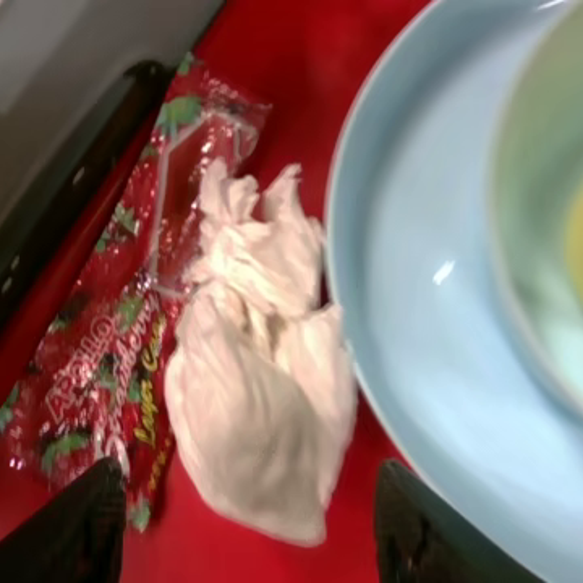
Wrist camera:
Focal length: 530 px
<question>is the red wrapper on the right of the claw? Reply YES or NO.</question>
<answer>NO</answer>
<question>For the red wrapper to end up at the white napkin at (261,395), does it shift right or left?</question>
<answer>Right</answer>
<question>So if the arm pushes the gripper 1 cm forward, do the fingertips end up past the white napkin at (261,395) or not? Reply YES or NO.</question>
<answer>NO</answer>
